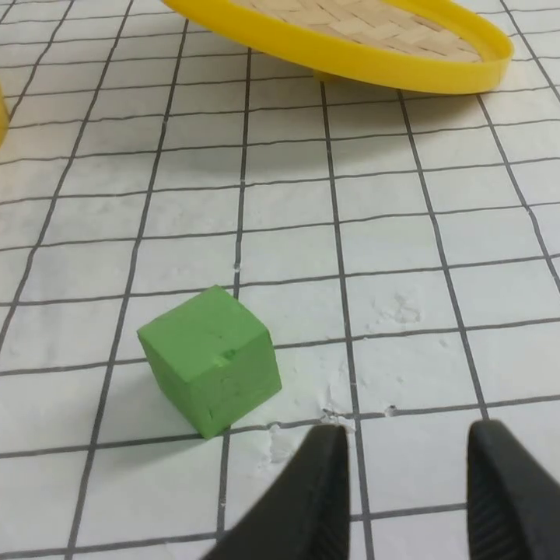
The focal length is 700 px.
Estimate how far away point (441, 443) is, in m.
0.251
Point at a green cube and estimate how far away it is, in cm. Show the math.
Location: (205, 341)
Opposite edges: (179, 306), (249, 412)
Size in pixels = sqrt((249 - 179)^2 + (412 - 306)^2) = 127 px
Actual size: about 4.6 cm
Distance from the camera = focal length * actual size / size in pixels = 700 * 4.6 / 127 = 25.4 cm
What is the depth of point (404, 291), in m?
0.311
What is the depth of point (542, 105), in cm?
42.5
